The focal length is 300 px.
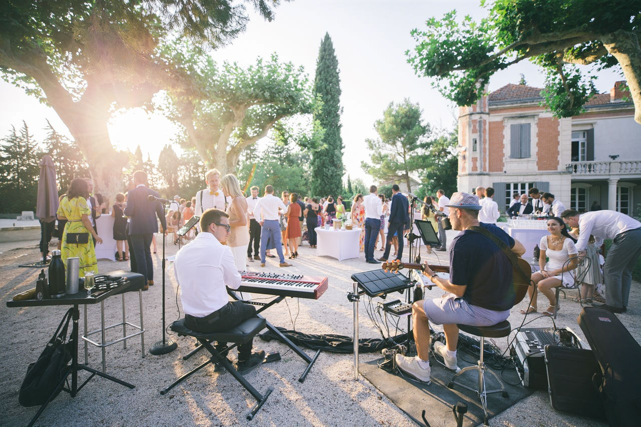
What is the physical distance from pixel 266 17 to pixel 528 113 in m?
20.9

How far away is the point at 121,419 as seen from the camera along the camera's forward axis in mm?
2350

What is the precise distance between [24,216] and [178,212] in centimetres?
1653

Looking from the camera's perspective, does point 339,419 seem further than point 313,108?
No

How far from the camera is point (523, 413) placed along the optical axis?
95.3 inches

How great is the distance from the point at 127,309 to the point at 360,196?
25.7ft

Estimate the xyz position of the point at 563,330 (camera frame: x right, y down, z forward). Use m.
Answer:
(2.41, 1.16, 2.97)

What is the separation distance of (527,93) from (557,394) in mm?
22469

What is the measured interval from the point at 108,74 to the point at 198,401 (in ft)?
12.4

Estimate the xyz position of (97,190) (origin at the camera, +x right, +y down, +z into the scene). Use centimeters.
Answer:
(-691, -71, 927)

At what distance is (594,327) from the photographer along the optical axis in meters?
2.42

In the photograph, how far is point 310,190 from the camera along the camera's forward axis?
92.2ft

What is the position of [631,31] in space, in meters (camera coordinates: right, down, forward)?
(5.89, -3.46, 5.67)

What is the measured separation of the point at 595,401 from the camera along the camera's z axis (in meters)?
2.37

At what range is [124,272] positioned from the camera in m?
3.44

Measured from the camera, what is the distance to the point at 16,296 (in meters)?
2.48

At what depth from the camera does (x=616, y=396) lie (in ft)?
6.79

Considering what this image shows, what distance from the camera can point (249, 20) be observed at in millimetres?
3525

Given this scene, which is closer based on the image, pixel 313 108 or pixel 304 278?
pixel 304 278

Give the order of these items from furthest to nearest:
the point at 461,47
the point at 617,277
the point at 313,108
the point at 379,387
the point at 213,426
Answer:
the point at 313,108, the point at 461,47, the point at 617,277, the point at 379,387, the point at 213,426

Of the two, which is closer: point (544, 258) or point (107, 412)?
point (107, 412)

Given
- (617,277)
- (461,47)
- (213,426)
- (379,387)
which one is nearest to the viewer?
(213,426)

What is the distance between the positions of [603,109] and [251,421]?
26130 mm
